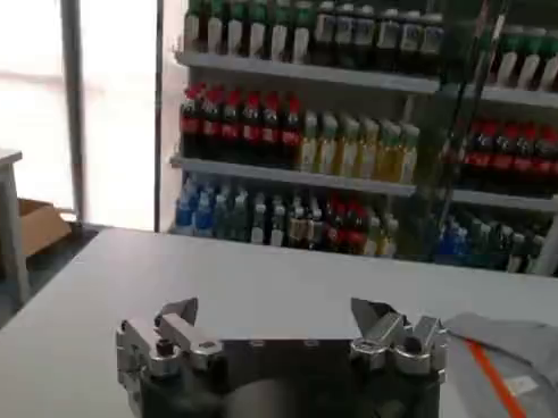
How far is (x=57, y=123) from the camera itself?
1.930 meters

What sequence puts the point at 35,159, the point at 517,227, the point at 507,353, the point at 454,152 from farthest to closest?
the point at 35,159 > the point at 517,227 > the point at 454,152 > the point at 507,353

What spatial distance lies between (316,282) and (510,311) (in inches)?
10.89

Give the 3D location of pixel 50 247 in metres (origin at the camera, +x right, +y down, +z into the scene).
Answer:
(-1.256, 0.209, 1.970)

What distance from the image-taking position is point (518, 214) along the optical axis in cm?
163.5

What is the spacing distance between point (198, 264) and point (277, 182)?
1.093 m

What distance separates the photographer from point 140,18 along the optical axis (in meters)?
1.770

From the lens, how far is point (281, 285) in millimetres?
524

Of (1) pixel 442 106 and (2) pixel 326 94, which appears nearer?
(1) pixel 442 106

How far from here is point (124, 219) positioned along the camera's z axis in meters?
2.102

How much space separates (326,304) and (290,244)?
0.955 meters

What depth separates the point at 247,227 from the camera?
1454 mm

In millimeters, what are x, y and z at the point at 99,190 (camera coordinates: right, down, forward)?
(-1007, -105, 2036)

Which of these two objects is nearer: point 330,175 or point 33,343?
point 33,343

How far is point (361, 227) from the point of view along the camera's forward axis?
1.438 metres

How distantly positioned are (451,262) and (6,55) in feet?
7.584

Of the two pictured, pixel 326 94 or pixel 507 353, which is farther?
pixel 326 94

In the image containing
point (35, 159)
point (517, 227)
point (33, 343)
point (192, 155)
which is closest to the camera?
point (33, 343)

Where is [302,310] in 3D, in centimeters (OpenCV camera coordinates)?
(3.0, 12.9, 47.7)

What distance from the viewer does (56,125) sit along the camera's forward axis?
1.935m

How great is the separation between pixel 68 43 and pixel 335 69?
1363 mm

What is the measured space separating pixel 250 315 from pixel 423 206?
3.443ft

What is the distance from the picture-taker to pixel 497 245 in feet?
4.850
